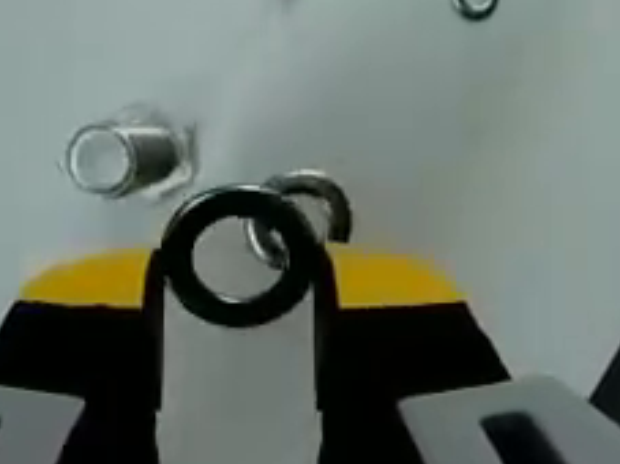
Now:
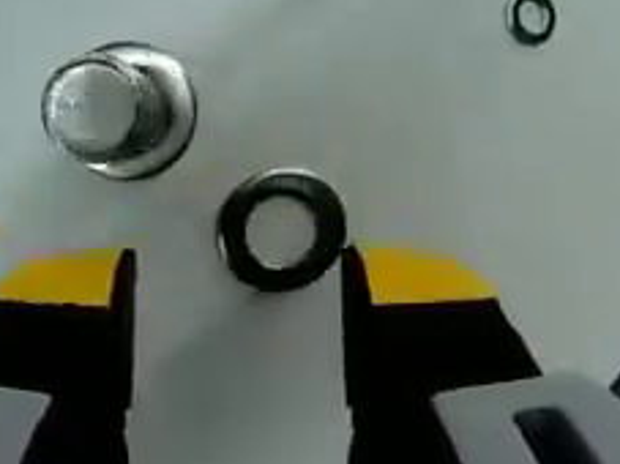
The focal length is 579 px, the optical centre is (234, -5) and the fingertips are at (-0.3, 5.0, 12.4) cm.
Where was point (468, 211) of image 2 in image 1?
[456, 179]
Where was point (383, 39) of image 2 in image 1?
[345, 48]
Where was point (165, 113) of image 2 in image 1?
[169, 153]
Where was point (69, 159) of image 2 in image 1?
[104, 201]
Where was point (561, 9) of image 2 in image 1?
out of view
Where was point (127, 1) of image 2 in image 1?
[121, 64]
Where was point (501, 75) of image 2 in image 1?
[458, 55]
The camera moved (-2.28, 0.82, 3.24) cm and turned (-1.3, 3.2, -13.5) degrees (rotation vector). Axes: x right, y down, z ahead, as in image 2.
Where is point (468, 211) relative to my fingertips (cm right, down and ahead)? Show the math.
Same point in image 1: (456, 179)
Lens distortion: too large to triangulate
Estimated depth ≈ 16.0 cm
Right of the camera ≈ 7.3 cm
Down from the camera ≈ 6.7 cm
Offset = (right, down, depth) − fingertips = (7.3, 6.7, 16.0) − (-0.3, 5.0, 12.4) = (7.6, 1.7, 3.6) cm
Between the fingers? no
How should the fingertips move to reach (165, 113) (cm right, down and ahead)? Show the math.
Same point in image 1: (169, 153)
Lens distortion: small
With the camera's turn undone = (169, 153) rotated by (1.3, -3.2, 13.5) degrees = (103, 117)
Disparity in x = 103 − 165 = -62 px
Pixels from centre = 103 − 234 = -131 px
Depth = (focal length × move right − pixels from centre × move ahead) ÷ disparity = (579 × (-2.28) − (-131) × 3.24) ÷ (-62) = (-1320.12 − (-424.44)) ÷ (-62) = -895.68 ÷ (-62) = 14.4 cm
Right of the camera = (x − centre x) × depth ÷ focal length = (165 − 234) × 14.4 ÷ 579 = -1.7 cm
Down from the camera = (y − centre y) × depth ÷ focal length = (113 − (-5)) × 14.4 ÷ 579 = 2.9 cm
Offset = (right, down, depth) − fingertips = (-1.7, 2.9, 14.4) − (-0.3, 5.0, 12.4) = (-1.4, -2.1, 2.0) cm
Between the fingers? no
